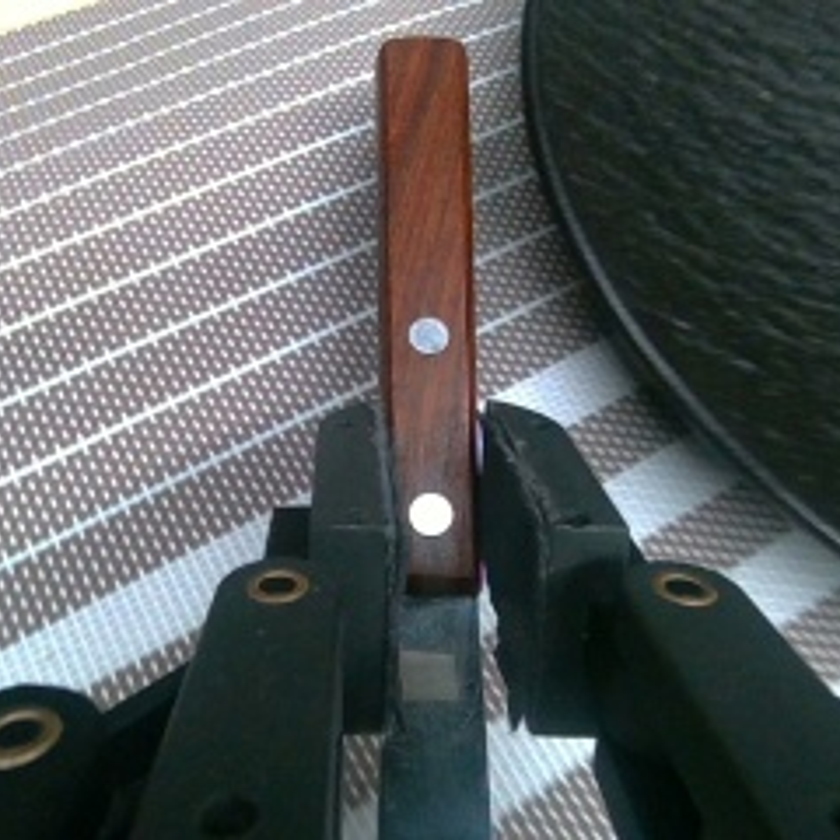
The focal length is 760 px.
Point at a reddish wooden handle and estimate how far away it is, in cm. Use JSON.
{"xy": [425, 320], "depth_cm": 9.6}
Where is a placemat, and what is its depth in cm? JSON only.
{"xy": [85, 194], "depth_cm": 14.6}
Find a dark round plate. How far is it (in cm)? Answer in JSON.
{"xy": [824, 166], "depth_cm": 14.6}
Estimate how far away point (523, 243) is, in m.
0.147
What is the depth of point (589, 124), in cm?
13.2
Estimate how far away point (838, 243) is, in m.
0.139
